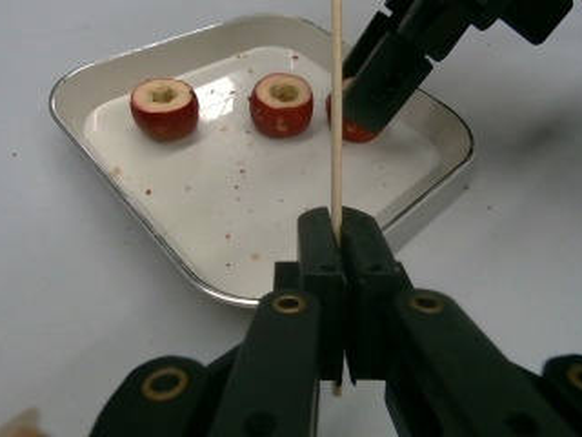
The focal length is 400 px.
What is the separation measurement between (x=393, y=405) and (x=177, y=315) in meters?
0.084

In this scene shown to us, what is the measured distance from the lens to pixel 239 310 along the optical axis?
0.137 m

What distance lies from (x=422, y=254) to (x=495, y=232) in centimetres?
3.9

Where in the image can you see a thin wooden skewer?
(337,110)

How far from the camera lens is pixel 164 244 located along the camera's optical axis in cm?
12.7

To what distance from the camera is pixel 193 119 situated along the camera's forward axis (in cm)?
17.5

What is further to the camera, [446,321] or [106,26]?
[106,26]

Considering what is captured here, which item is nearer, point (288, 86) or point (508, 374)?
point (508, 374)

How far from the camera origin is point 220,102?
0.201 meters

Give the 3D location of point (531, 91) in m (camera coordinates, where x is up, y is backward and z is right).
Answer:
(0.081, -0.251, 0.154)

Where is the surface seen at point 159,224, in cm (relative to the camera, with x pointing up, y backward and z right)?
(-0.2, -15.1, -5.0)

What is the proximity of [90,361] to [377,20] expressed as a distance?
0.597 feet

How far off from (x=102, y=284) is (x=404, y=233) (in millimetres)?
118

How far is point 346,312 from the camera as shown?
0.081 meters

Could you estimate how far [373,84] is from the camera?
16.2 centimetres

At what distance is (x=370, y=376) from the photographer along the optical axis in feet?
0.250

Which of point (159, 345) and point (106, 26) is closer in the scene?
point (159, 345)

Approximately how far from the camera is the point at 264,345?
0.060 m
